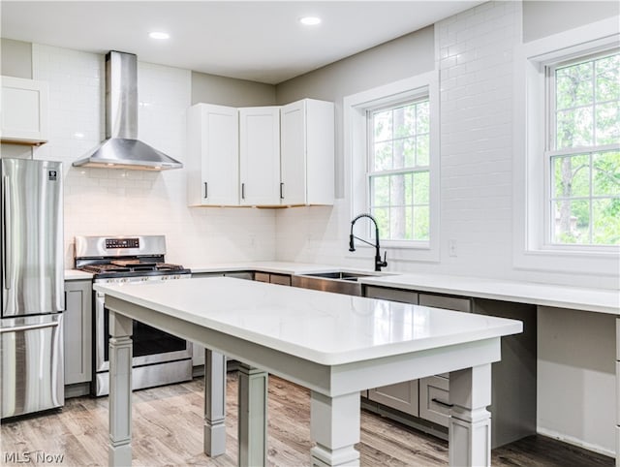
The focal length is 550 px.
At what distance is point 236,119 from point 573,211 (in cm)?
297

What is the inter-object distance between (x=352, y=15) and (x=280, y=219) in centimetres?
234

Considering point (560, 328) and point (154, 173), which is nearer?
point (560, 328)

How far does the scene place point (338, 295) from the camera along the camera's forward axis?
238 centimetres

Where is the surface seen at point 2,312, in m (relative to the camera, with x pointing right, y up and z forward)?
(-1.96, -0.50, 3.49)

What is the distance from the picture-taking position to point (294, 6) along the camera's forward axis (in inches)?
142

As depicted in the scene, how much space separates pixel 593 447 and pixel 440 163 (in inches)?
78.4

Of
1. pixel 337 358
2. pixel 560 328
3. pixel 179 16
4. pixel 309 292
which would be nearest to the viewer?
pixel 337 358

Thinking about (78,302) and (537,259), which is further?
(78,302)

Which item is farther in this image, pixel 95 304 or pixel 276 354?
pixel 95 304

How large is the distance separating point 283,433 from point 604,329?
1873 mm

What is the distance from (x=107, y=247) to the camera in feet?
14.9

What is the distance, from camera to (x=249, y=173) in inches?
197

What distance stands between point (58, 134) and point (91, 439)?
245cm

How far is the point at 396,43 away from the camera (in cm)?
424

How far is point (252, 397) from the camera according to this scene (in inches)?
90.1

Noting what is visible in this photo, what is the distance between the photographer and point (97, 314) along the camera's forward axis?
399 centimetres

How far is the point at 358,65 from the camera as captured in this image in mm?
4602

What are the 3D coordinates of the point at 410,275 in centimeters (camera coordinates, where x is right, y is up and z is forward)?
(69, -29, 375)

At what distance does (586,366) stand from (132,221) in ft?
11.9

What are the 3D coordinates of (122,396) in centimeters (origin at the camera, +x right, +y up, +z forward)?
(-89, -78, 261)

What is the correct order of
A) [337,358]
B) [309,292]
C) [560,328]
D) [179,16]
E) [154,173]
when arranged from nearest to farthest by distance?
1. [337,358]
2. [309,292]
3. [560,328]
4. [179,16]
5. [154,173]

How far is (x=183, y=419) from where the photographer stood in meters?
3.52
